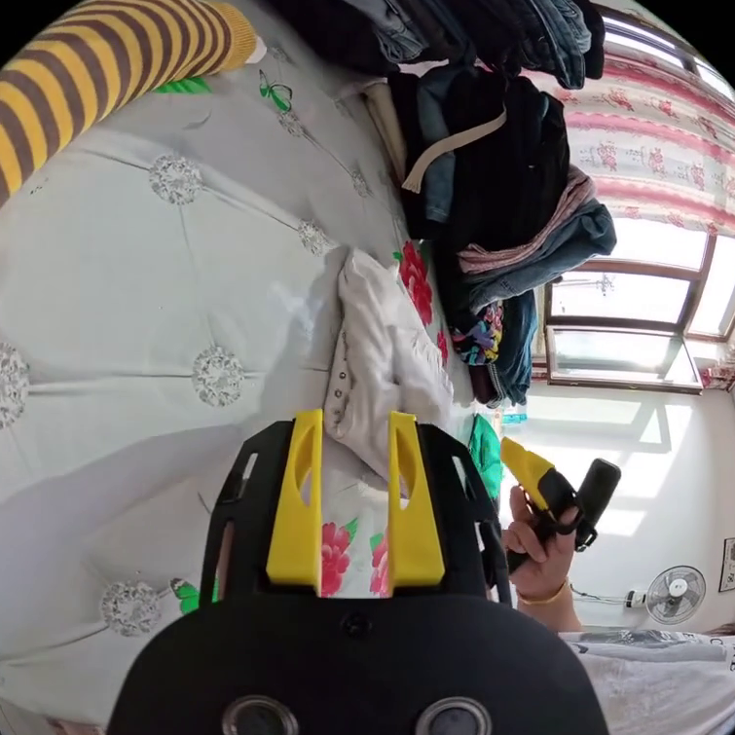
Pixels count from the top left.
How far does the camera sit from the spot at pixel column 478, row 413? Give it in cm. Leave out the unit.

108.9

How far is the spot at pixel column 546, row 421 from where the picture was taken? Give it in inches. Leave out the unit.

90.8

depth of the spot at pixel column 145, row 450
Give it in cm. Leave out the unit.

11.6

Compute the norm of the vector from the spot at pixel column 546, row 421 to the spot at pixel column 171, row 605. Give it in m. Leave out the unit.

2.916

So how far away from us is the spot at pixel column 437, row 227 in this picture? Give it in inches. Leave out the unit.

18.8

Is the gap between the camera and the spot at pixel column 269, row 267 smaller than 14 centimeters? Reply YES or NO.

NO

